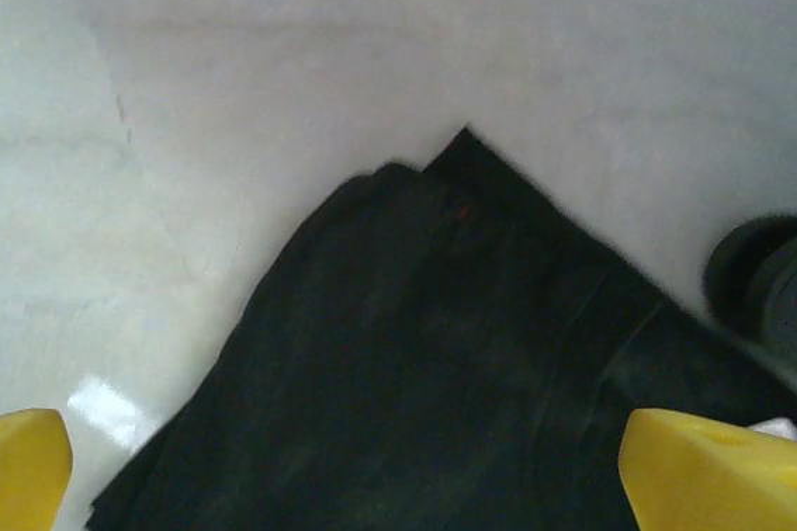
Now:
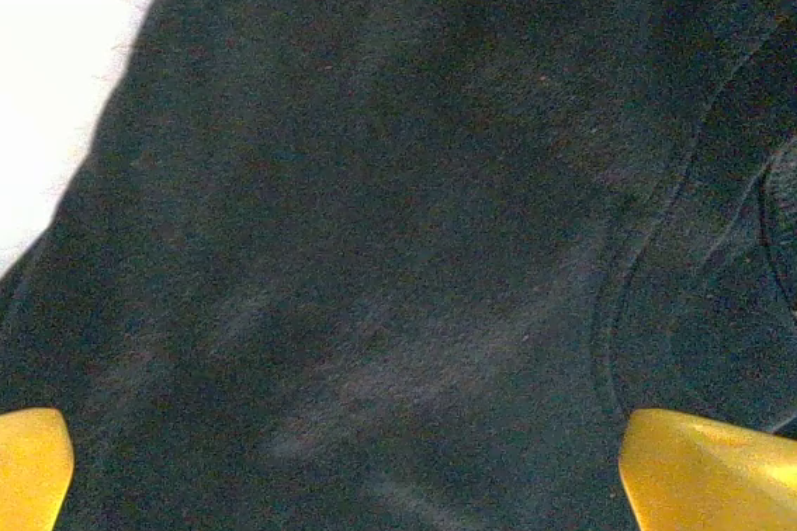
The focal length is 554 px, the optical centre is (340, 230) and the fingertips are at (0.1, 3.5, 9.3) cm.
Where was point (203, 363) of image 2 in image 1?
[270, 496]
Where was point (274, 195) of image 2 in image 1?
[317, 387]
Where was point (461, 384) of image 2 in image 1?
[434, 515]
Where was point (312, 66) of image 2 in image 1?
[339, 319]
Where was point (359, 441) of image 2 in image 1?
out of view
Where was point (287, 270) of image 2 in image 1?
[323, 432]
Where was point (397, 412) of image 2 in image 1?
out of view
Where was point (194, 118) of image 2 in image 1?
[275, 345]
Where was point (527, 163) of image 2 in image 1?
[460, 376]
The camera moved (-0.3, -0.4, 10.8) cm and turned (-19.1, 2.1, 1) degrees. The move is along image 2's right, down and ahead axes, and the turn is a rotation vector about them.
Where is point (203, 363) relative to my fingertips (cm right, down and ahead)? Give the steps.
Same point in image 1: (270, 496)
Lens distortion: small
With the camera's turn undone = (270, 496) rotated by (19.1, -2.1, -1) degrees = (259, 296)
Parallax in y = 296 - 363 = -67 px
Pixels from centre = 296 - 230 = 66 px
Depth = (focal length · move down - pixels from centre · move ahead) / parallax = (554 · (-0.4) - 66 · 10.8) / (-67) = (-221.6 - 712.8) / (-67) = -934.4 / (-67) = 13.9 cm
Right of the camera = (x - centre x) · depth / focal length = (203 - 340) · 13.9 / 554 = -3.4 cm
Down from the camera = (y - centre y) · depth / focal length = (363 - 230) · 13.9 / 554 = 3.3 cm
From the fingertips = (right, down, depth) - fingertips = (-3.4, 3.3, 13.9) - (0.1, 3.5, 9.3) = (-3.5, -0.2, 4.6) cm
Between the fingers? no
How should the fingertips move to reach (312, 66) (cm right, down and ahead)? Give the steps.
Same point in image 1: (339, 319)
Lens distortion: small
With the camera's turn undone = (339, 319) rotated by (19.1, -2.1, -1) degrees = (318, 133)
Parallax in y = 133 - 66 = 67 px
Pixels from centre = 133 - 230 = -97 px
Depth = (focal length · move down - pixels from centre · move ahead) / parallax = (554 · (-0.4) - (-97) · 10.8) / 67 = (-221.6 - (-1047.6)) / 67 = 826 / 67 = 12.3 cm
Right of the camera = (x - centre x) · depth / focal length = (312 - 340) · 12.3 / 554 = -0.6 cm
Down from the camera = (y - centre y) · depth / focal length = (66 - 230) · 12.3 / 554 = -3.6 cm
From the fingertips = (right, down, depth) - fingertips = (-0.6, -3.6, 12.3) - (0.1, 3.5, 9.3) = (-0.7, -7.1, 3.0) cm
Between the fingers? no
